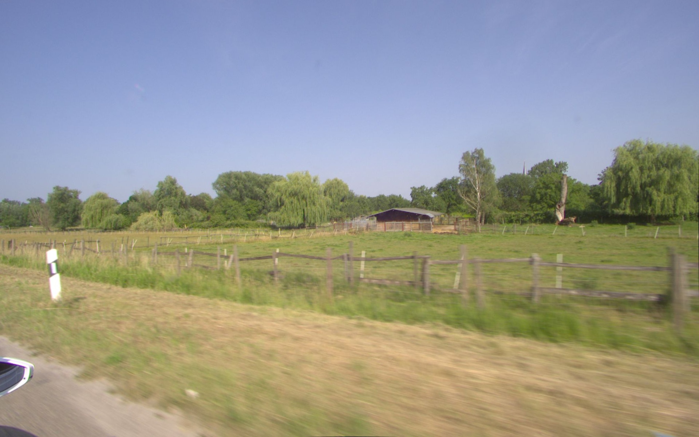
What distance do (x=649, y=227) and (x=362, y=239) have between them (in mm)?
41587

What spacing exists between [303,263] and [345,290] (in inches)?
528

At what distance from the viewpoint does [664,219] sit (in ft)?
189

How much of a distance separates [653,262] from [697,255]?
623cm

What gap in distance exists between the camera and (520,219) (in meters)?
66.8

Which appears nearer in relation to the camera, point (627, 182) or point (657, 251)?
point (657, 251)

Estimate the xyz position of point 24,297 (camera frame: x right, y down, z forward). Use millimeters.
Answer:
(-5934, 1272, 6521)

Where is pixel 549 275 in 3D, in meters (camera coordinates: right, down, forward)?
(9.16, 2.22, 16.42)

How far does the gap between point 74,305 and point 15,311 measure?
2.49ft

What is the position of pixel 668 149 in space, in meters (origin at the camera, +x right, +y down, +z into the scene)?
(46.99, -10.74, 52.75)

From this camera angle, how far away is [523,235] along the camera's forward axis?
4709 cm

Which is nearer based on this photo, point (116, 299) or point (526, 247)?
point (116, 299)

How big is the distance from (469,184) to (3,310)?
6756 centimetres

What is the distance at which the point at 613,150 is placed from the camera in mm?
57897

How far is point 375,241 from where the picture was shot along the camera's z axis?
1873 inches

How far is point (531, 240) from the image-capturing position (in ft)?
136

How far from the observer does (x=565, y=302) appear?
27.4 ft

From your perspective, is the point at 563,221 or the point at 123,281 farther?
the point at 563,221

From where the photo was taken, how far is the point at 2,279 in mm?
9825

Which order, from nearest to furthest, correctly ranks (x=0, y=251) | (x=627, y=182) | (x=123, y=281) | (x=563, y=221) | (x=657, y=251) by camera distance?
(x=123, y=281)
(x=0, y=251)
(x=657, y=251)
(x=627, y=182)
(x=563, y=221)

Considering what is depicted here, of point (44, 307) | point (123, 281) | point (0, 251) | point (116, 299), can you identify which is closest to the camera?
point (44, 307)

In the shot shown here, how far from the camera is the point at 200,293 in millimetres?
9873

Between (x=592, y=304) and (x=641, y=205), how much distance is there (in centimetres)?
5857
